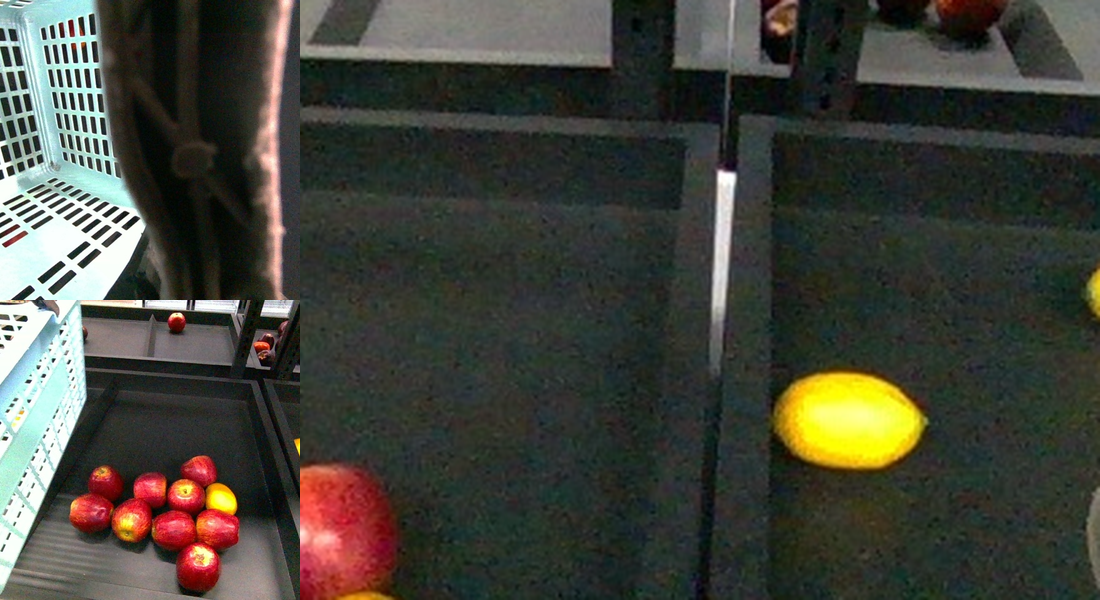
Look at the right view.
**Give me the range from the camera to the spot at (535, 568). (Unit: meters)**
0.584 m or so.

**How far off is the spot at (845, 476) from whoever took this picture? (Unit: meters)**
Around 0.669 m.

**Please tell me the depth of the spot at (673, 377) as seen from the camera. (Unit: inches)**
Roughly 25.1 in from the viewpoint.

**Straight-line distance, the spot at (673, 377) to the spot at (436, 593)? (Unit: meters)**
My estimate is 0.182 m.

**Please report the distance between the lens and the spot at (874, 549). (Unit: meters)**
About 0.620 m.

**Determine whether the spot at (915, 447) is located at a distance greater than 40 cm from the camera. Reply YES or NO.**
YES

